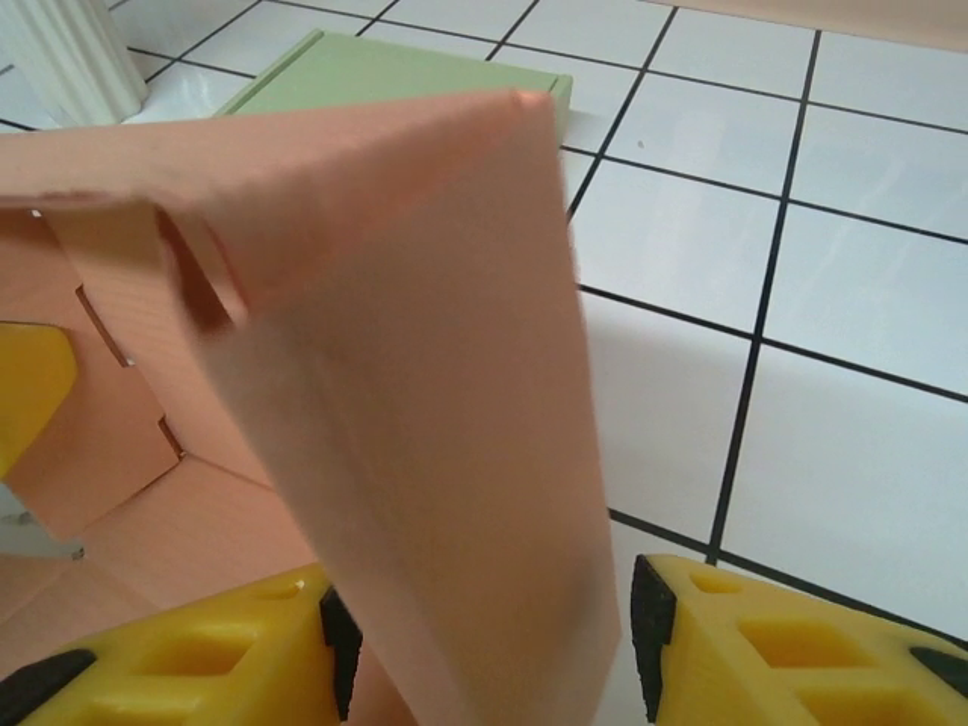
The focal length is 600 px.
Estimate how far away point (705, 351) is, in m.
0.252
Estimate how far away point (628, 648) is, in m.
0.184
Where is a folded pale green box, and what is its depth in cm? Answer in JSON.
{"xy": [395, 77], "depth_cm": 30.8}
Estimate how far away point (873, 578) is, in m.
0.196
